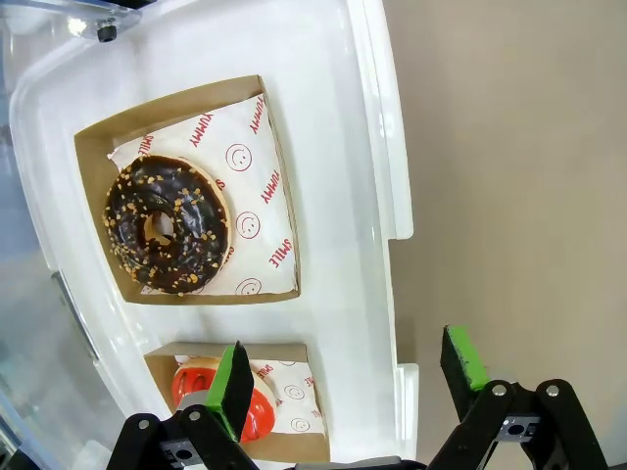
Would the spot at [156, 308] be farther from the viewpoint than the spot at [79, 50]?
Yes
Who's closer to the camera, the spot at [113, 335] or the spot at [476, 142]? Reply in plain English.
When the spot at [113, 335] and the spot at [476, 142] are compared by distance to the camera, the closer is the spot at [476, 142].
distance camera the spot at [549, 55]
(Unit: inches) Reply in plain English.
From the look of it, the spot at [549, 55] is 6.6in from the camera.
